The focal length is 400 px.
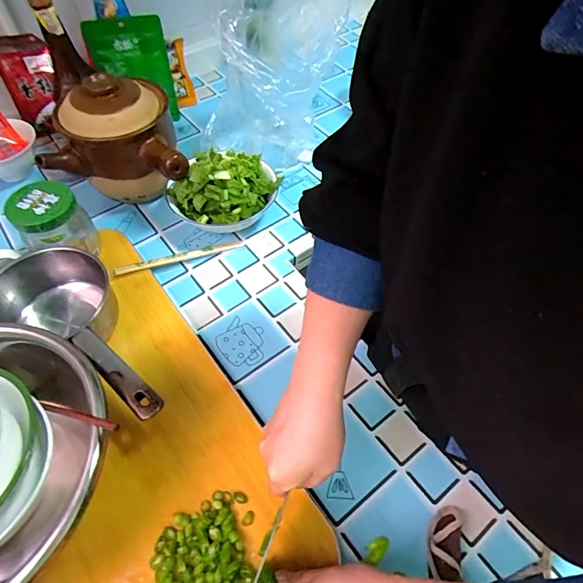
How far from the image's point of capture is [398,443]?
0.484 meters

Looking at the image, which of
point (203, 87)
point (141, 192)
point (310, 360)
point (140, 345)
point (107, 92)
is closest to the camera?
point (310, 360)

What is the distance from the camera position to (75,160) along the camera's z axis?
61.0cm

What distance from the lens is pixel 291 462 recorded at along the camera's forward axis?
12.93 inches

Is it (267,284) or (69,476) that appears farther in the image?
(267,284)

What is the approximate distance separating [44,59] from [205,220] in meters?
0.503

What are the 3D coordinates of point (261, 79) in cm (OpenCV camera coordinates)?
(-4.5, -31.9, 60.9)

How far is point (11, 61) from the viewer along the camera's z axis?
29.93 inches

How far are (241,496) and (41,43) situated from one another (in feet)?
2.820

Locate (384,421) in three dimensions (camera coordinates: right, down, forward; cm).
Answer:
(11.5, 16.0, 49.9)

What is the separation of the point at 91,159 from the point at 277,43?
387 millimetres

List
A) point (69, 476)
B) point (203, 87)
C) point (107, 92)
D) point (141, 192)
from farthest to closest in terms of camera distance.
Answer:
point (203, 87), point (141, 192), point (107, 92), point (69, 476)

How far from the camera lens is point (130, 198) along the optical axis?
2.301 ft

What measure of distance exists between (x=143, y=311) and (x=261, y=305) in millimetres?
169

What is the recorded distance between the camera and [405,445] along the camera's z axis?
1.585 ft

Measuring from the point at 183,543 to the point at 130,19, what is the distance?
0.828 metres

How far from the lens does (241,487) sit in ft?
1.453

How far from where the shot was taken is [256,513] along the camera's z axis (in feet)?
1.411

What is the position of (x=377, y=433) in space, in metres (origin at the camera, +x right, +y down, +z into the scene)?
(0.105, 0.172, 0.491)

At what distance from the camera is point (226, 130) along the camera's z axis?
2.572ft

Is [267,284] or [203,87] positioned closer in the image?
[267,284]

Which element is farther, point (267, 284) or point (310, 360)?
point (267, 284)

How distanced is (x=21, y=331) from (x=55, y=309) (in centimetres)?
13.8
